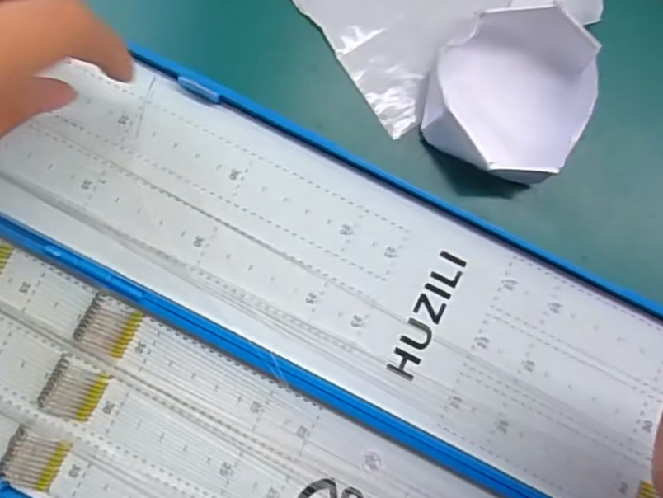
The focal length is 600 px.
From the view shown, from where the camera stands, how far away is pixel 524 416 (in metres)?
0.24

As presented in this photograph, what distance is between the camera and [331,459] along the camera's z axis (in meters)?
0.24

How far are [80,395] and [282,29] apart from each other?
16.9cm

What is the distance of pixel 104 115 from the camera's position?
242 millimetres

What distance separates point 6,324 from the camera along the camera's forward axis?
234mm

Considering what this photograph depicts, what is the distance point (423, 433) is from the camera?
0.24m

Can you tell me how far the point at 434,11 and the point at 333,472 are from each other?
19.4 cm

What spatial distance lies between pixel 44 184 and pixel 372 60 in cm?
14.4

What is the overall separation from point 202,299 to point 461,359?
105 millimetres

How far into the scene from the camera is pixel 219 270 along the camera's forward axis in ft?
0.79

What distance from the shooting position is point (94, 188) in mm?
240

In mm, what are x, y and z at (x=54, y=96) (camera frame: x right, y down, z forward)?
(-103, -57, 218)

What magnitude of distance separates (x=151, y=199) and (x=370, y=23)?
0.391ft

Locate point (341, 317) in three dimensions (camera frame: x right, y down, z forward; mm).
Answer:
(4, 27, 242)

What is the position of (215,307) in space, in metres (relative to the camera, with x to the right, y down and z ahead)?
(-0.046, 0.023, 0.238)

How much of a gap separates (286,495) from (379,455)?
3.9 centimetres

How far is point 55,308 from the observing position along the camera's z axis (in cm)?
23.5

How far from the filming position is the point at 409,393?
24.0 cm

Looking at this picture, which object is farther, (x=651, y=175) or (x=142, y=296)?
(x=651, y=175)
